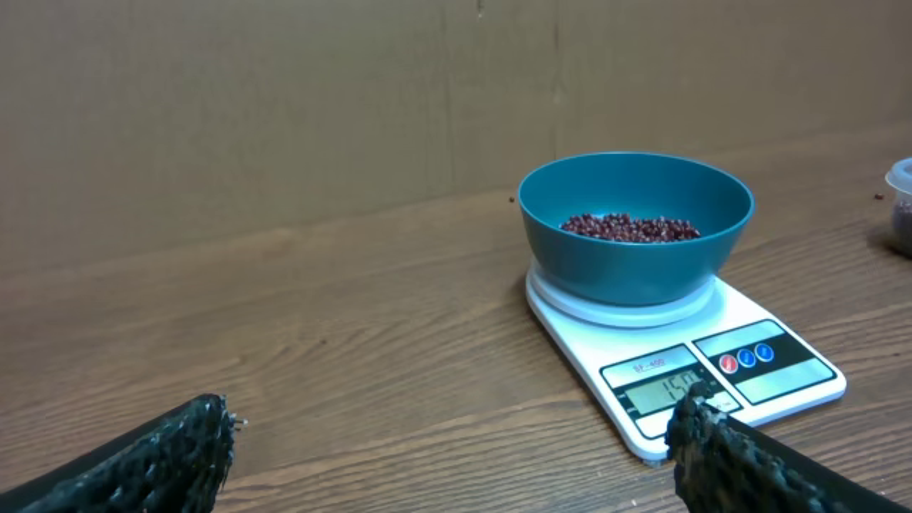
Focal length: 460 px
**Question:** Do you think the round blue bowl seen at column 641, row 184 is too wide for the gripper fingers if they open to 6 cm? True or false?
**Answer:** true

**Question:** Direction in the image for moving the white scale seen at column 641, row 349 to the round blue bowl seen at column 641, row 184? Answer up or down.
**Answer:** up

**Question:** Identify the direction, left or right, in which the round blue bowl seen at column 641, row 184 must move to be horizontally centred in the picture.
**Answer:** left

